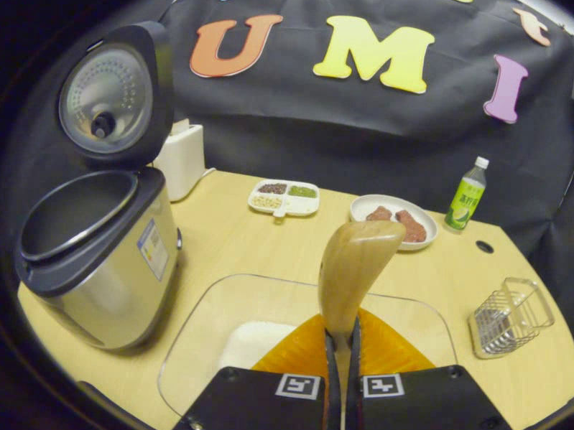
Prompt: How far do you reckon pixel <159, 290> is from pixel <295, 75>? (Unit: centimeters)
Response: 70.1 centimeters

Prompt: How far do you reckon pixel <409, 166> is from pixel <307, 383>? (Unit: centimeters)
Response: 75.9 centimeters

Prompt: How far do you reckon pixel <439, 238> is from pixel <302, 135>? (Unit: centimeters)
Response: 51.7 centimeters

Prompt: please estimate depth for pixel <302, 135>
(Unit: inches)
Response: 26.8 inches

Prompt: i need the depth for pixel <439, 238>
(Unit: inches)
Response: 17.3 inches

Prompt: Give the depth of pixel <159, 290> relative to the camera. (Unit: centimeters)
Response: 22.7 centimeters

